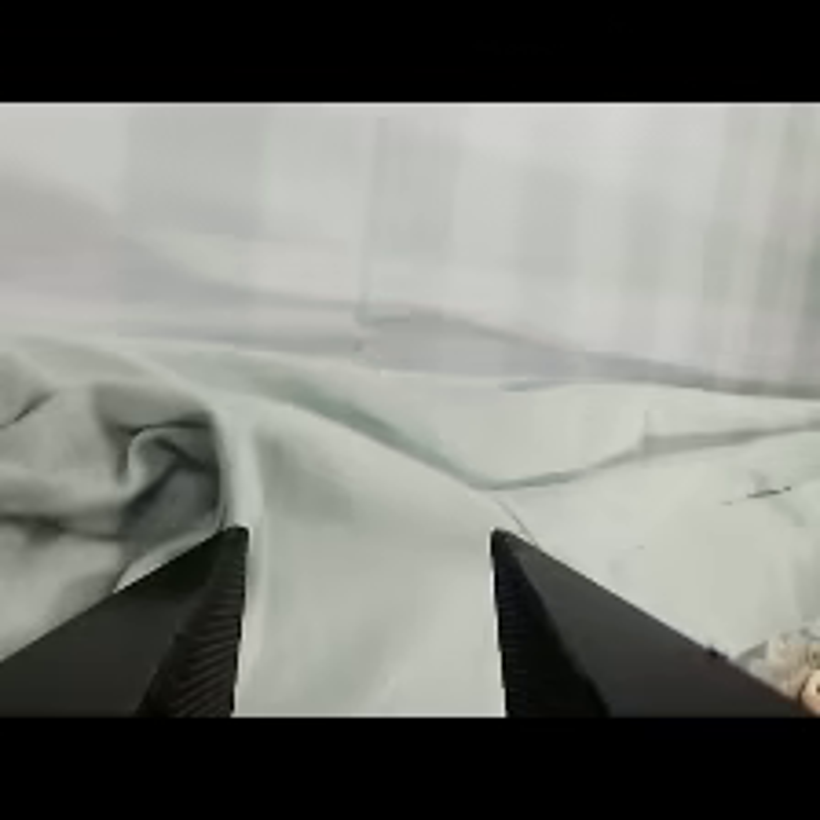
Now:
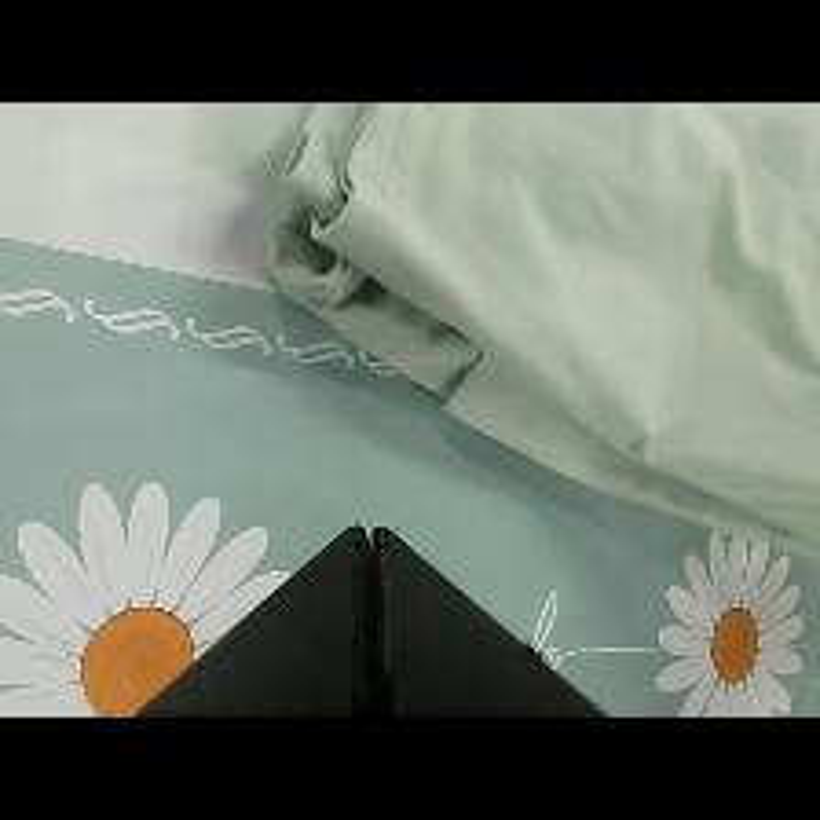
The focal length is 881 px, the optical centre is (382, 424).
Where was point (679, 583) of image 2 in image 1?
out of view
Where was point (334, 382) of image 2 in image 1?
out of view
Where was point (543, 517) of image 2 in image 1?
out of view
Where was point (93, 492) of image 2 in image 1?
out of view
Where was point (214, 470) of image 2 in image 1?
out of view
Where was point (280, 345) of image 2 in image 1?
out of view
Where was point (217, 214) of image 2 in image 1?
out of view
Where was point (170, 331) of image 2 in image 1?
out of view
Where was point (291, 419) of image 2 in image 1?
out of view
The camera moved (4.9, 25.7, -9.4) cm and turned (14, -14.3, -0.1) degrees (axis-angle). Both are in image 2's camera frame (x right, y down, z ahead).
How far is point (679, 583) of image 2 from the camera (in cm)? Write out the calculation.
In image 1: out of view, so can't triangulate
Depth by eye ≈ 42.9 cm
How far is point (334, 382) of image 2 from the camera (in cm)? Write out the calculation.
In image 1: out of view, so can't triangulate
Depth by eye ≈ 32.7 cm
